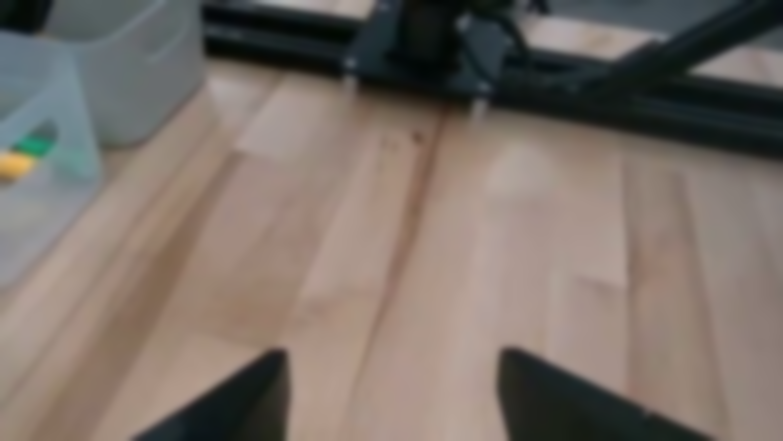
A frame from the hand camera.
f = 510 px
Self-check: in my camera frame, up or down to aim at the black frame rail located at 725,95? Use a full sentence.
Going by the hand-eye camera, the hand must shift toward the black frame rail located at 725,95 up.

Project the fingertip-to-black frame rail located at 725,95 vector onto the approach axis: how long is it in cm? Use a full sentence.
Along the tool axis, the black frame rail located at 725,95 sits beyond the tool tip by 32.8 centimeters.

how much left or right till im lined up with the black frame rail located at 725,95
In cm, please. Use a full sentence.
Measured sideways from the fingers, the position of the black frame rail located at 725,95 is 28.2 centimeters to the right.

